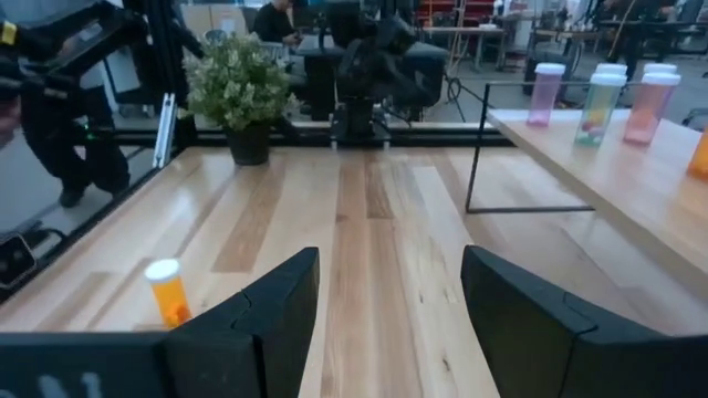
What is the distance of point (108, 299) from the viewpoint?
35.7 cm

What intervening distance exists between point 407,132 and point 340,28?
287 millimetres

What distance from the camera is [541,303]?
6.8 cm

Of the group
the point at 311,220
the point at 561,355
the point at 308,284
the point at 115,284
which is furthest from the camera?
the point at 311,220

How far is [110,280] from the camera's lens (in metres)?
0.382

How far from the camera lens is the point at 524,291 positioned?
74 mm

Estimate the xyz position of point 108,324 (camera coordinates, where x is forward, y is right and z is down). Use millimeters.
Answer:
(328, -231, 115)

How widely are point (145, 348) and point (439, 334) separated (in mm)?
321

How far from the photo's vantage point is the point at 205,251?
0.429 metres

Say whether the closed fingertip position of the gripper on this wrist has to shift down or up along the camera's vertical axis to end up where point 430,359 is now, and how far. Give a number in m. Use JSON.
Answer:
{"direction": "down", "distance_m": 0.115}

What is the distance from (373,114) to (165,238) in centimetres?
46.3

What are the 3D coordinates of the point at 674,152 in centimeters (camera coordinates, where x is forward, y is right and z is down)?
(31.8, 28.5, -4.4)

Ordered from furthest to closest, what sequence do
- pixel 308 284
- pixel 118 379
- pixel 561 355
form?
pixel 308 284 > pixel 561 355 > pixel 118 379

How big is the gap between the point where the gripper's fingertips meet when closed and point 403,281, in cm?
28.7

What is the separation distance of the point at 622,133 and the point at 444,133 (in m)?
0.438

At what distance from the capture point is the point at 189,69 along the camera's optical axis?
582mm

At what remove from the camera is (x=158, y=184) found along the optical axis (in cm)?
59.3

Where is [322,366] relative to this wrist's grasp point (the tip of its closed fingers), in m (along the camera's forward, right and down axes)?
(0.183, -0.039, 0.118)

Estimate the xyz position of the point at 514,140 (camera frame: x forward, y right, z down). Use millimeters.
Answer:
(365, 162, -61)

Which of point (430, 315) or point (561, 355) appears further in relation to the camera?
point (430, 315)

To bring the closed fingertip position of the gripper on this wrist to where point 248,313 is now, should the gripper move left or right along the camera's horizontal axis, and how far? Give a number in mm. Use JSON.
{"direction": "left", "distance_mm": 30}

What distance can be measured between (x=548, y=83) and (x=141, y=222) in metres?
0.532

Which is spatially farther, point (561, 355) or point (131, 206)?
point (131, 206)

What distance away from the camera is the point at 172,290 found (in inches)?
12.14

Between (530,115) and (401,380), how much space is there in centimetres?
30.7

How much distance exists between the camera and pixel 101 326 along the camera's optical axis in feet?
1.068

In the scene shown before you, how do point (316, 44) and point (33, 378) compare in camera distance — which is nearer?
point (33, 378)
